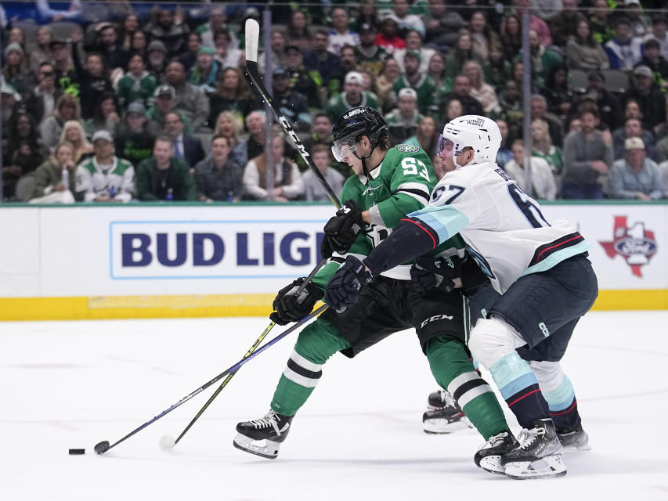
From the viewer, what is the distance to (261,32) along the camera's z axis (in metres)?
16.1

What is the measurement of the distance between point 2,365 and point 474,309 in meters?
4.75

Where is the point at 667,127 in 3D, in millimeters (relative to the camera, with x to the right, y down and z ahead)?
(2742, -1007, 16878)

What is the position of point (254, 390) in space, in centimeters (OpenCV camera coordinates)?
(-37, 65, 954)

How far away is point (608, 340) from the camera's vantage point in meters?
12.8

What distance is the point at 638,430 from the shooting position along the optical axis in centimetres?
742

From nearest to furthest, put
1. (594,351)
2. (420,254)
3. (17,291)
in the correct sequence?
(420,254) → (594,351) → (17,291)

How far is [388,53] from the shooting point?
16500 millimetres

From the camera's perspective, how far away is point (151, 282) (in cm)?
1574

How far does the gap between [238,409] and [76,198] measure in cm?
728

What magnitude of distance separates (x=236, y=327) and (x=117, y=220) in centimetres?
169

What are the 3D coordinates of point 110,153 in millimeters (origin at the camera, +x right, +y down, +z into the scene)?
(-1696, -732, 15545)

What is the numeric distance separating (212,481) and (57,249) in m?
9.78

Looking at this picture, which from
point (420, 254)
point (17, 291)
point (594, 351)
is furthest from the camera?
point (17, 291)

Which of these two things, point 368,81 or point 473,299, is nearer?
point 473,299

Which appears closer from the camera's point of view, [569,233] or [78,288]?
[569,233]

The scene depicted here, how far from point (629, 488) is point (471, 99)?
10922mm

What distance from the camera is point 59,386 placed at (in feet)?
32.1

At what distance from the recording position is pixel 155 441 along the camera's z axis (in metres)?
7.24

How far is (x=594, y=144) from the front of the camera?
16611 mm

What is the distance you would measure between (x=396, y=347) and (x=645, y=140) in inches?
195

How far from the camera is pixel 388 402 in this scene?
881 cm

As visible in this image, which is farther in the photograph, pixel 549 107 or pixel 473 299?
pixel 549 107
